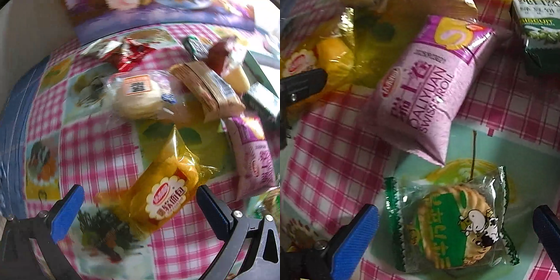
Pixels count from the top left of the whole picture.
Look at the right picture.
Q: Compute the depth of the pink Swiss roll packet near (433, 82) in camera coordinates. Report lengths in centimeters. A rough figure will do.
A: ~9 cm
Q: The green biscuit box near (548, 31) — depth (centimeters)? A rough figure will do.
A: ~7 cm
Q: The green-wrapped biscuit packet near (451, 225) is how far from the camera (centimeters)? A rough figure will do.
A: ~9 cm
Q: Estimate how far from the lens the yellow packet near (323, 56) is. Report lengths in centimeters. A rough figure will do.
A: ~12 cm
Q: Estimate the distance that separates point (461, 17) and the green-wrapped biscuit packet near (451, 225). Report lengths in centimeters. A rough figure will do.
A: ~14 cm
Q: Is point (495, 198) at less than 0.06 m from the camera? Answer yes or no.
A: no
